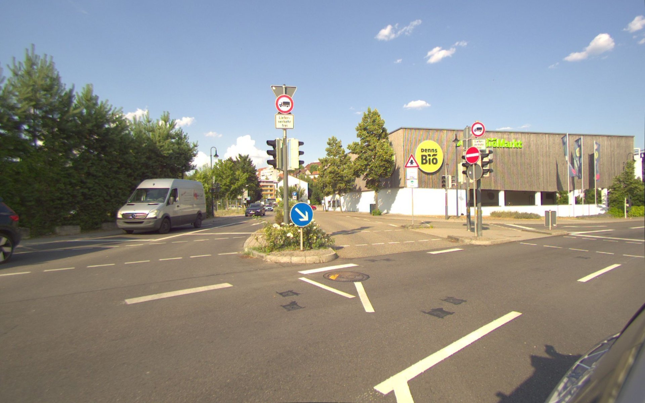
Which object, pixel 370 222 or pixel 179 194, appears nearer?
pixel 179 194

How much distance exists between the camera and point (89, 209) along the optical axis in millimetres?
15993

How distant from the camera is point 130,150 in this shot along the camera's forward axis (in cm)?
1877

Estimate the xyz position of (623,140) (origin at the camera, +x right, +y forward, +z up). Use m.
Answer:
(34.30, 37.48, 6.17)

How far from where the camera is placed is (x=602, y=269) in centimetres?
726

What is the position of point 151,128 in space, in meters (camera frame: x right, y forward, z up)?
(-10.86, 21.76, 4.35)

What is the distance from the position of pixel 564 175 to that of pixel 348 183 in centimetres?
2329

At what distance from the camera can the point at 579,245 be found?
11.1 meters

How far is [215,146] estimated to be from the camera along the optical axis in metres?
33.3

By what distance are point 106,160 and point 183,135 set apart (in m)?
8.68

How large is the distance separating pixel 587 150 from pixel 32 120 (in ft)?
154

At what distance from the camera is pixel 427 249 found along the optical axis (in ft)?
32.0

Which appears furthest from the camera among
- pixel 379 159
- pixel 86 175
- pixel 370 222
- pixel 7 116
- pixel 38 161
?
pixel 379 159

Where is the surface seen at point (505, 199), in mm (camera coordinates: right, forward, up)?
(19137, 34102, -200)

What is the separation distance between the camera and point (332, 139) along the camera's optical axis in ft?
141

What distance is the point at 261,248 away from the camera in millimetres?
8858

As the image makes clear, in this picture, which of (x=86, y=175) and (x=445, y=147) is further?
(x=445, y=147)

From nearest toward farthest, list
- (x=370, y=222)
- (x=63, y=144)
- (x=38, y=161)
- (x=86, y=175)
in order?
(x=38, y=161), (x=63, y=144), (x=86, y=175), (x=370, y=222)

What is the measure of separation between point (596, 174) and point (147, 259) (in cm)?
4492

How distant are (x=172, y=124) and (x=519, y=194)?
132 feet

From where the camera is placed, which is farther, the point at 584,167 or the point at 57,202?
the point at 584,167

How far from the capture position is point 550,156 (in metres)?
35.3

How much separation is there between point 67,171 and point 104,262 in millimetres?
9675
